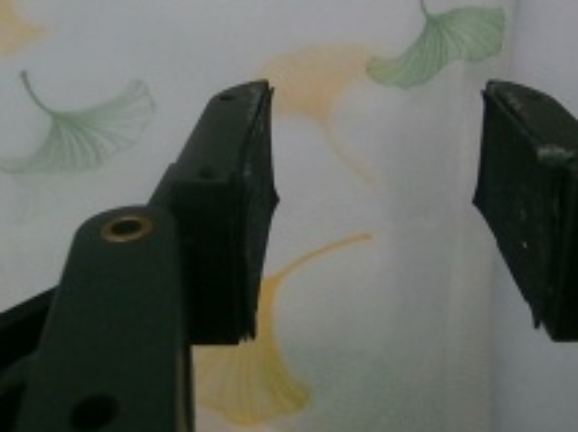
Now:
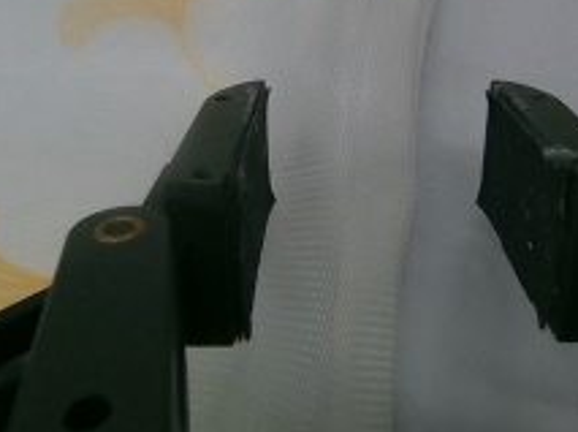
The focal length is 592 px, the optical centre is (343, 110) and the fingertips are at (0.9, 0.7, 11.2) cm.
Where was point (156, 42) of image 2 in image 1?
[307, 133]
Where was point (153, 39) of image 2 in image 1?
[305, 131]
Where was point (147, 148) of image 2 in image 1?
[307, 210]
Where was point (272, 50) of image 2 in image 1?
[394, 144]
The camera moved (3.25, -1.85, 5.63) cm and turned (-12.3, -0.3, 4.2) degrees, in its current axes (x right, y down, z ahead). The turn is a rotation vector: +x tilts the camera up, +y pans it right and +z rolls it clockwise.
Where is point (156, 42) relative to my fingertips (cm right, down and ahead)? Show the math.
In image 1: (307, 133)
Lens distortion: small
Corrected for the turn = (307, 133) rotated by (12.3, 0.3, -4.2) degrees = (307, 7)
Parallax in x = 307 - 156 = 151 px
Pixels from centre = 307 - 343 = -36 px
Depth = (focal length * move right - pixels from centre * move ahead) / parallax = (592 * 3.25 - (-36) * 5.63) / 151 = (1924 - (-202.68)) / 151 = 2126.68 / 151 = 14.1 cm
Right of the camera = (x - centre x) * depth / focal length = (156 - 343) * 14.1 / 592 = -4.5 cm
Down from the camera = (y - centre y) * depth / focal length = (42 - 110) * 14.1 / 592 = -1.6 cm
From the fingertips = (right, down, depth) - fingertips = (-4.5, -1.6, 14.1) - (0.9, 0.7, 11.2) = (-5.4, -2.3, 2.9) cm
Between the fingers? no
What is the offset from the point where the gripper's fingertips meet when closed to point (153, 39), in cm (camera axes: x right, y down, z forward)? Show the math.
In image 1: (305, 131)
Lens distortion: small
Corrected for the turn = (305, 131) rotated by (12.3, 0.3, -4.2) degrees = (305, 6)
Parallax in x = 305 - 153 = 152 px
Pixels from centre = 305 - 343 = -38 px
Depth = (focal length * move right - pixels from centre * move ahead) / parallax = (592 * 3.25 - (-38) * 5.63) / 152 = (1924 - (-213.94)) / 152 = 2137.94 / 152 = 14.1 cm
Right of the camera = (x - centre x) * depth / focal length = (153 - 343) * 14.1 / 592 = -4.5 cm
Down from the camera = (y - centre y) * depth / focal length = (39 - 110) * 14.1 / 592 = -1.7 cm
From the fingertips = (right, down, depth) - fingertips = (-4.5, -1.7, 14.1) - (0.9, 0.7, 11.2) = (-5.4, -2.4, 2.9) cm
Between the fingers? no
